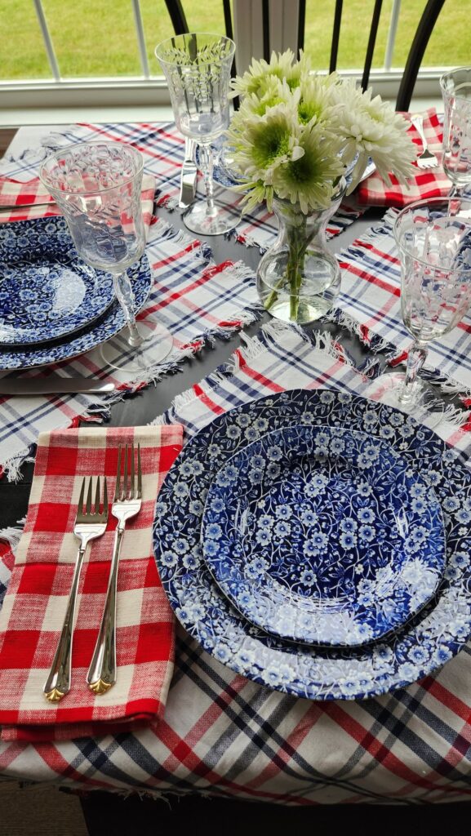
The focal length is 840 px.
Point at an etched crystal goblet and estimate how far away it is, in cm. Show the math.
Location: (201, 111)
Endpoints: (194, 33), (212, 233)
Span in pixels = √((212 − 194)² + (233 − 33)²) = 201 px
Physical span ≈ 19.8 cm
Distance from the camera = focal length × physical span ÷ span in pixels = 840 × 19.8 ÷ 201 = 82.7 cm
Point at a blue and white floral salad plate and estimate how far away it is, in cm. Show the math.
Location: (323, 535)
Endpoints: (206, 500), (442, 571)
Span in pixels = √((442 − 206)² + (571 − 500)²) = 246 px
Physical span ≈ 17.6 cm
Distance from the camera = focal length × physical span ÷ span in pixels = 840 × 17.6 ÷ 246 = 60.1 cm
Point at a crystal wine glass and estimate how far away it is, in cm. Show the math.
Location: (108, 233)
Endpoints: (82, 143), (144, 369)
Span in pixels = √((144 − 82)² + (369 − 143)²) = 234 px
Physical span ≈ 19.8 cm
Distance from the camera = focal length × physical span ÷ span in pixels = 840 × 19.8 ÷ 234 = 71.1 cm
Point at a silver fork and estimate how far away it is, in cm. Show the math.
Location: (108, 618)
Endpoints: (99, 693), (132, 444)
Span in pixels = √((132 − 99)² + (693 − 444)²) = 251 px
Physical span ≈ 16.9 cm
Distance from the camera = focal length × physical span ÷ span in pixels = 840 × 16.9 ÷ 251 = 56.6 cm
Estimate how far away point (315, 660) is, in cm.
53.6
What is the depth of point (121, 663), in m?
0.555
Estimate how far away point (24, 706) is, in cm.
53.6
